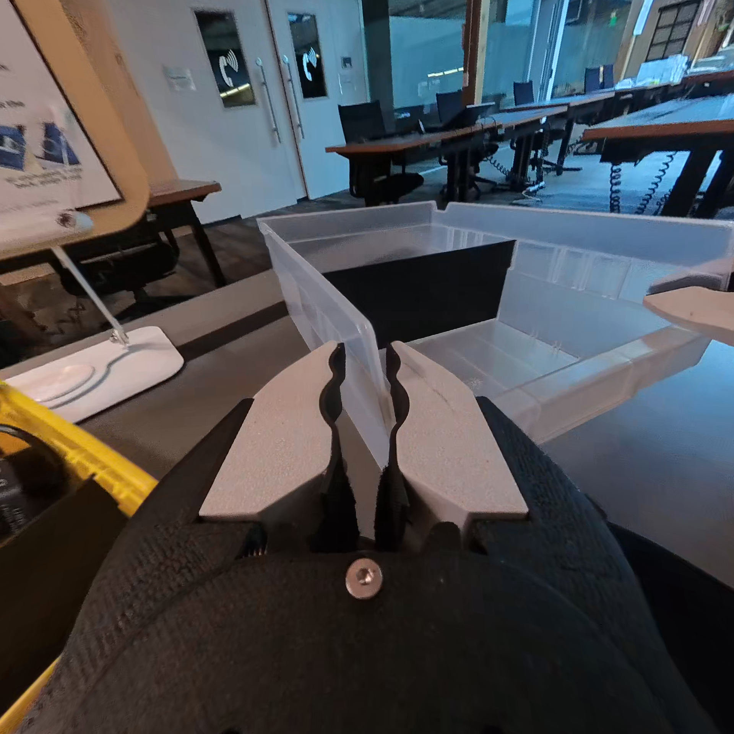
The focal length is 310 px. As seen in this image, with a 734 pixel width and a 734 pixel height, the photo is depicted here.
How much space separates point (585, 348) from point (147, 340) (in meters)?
0.49

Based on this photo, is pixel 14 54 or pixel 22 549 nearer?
pixel 22 549

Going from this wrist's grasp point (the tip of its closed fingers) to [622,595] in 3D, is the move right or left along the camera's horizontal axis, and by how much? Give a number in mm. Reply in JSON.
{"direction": "right", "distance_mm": 43}

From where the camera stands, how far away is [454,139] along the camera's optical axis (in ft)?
7.50

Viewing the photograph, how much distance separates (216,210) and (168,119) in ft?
3.14

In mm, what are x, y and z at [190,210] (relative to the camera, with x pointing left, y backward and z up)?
(803, -1402, 714)

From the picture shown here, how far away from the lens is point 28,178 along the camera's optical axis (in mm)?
251

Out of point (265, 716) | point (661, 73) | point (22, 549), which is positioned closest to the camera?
point (265, 716)

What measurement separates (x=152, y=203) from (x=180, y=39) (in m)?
3.53

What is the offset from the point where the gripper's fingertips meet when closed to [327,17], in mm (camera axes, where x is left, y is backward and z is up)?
(506, -3800, 4463)

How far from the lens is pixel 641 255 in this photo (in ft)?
0.64

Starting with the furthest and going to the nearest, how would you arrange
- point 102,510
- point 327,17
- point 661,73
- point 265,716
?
point 661,73, point 327,17, point 102,510, point 265,716

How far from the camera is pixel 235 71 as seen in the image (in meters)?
3.58

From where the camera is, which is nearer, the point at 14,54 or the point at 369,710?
the point at 369,710

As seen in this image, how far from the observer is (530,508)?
6.4 centimetres

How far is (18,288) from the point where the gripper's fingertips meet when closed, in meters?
4.41

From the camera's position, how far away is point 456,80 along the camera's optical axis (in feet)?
14.87

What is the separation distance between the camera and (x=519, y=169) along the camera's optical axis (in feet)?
11.38

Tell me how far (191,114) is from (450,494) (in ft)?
16.10

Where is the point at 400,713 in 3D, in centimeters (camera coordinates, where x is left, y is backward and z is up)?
(-0.4, -3.7, -4.2)

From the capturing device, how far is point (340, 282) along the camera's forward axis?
224 mm

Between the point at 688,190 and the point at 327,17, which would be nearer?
the point at 688,190

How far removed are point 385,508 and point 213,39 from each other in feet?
16.79

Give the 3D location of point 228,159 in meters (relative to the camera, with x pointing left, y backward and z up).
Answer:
(1.746, -3.880, 2.618)

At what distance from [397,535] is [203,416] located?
0.21m

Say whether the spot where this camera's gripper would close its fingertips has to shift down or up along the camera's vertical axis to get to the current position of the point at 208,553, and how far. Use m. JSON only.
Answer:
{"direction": "down", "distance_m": 0.044}

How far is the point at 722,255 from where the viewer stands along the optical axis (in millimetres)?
168
